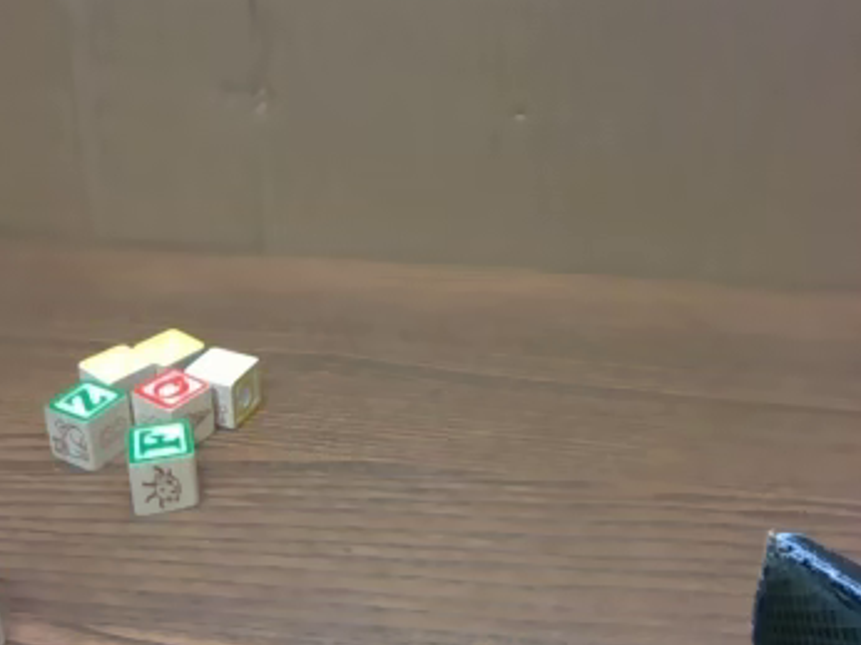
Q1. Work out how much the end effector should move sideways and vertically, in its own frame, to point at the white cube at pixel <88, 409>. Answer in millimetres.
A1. left 138 mm, down 154 mm

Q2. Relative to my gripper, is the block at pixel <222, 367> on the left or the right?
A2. left

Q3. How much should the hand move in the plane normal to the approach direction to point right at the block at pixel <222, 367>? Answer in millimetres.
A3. left 78 mm, down 154 mm

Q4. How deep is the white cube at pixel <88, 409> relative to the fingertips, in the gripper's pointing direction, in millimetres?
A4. approx. 266 mm

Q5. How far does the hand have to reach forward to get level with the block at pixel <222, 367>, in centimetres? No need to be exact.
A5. approx. 31 cm

